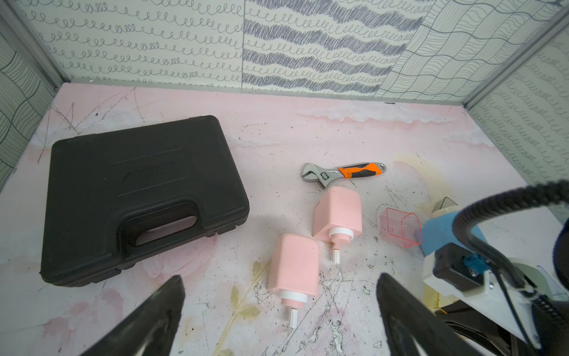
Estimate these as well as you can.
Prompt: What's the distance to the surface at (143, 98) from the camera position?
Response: about 43.0cm

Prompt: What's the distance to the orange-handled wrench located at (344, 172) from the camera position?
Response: about 41.7cm

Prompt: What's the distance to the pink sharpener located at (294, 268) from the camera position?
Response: about 24.2cm

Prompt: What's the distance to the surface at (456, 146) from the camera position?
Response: about 55.9cm

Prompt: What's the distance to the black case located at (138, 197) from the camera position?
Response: about 26.0cm

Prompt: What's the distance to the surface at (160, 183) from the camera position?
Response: about 27.6cm

